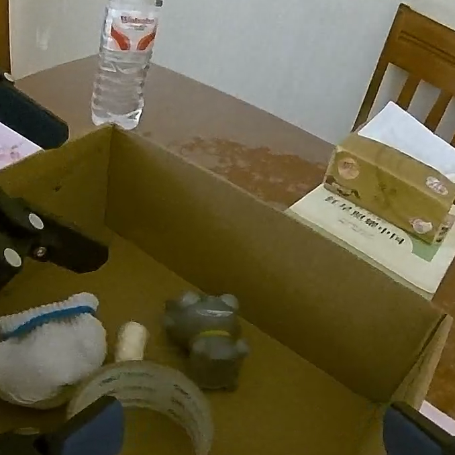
Input: Camera's view: is leftward or rightward the way to push the white booklet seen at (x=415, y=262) so it ends up touching the grey toy animal? Format: JSON
Output: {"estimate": "leftward"}
Input: If the grey toy animal and the white booklet traded places in a tray, with the grey toy animal moving to where the white booklet is, which way in the image would the grey toy animal move, left or right? Format: JSON
Output: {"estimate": "right"}
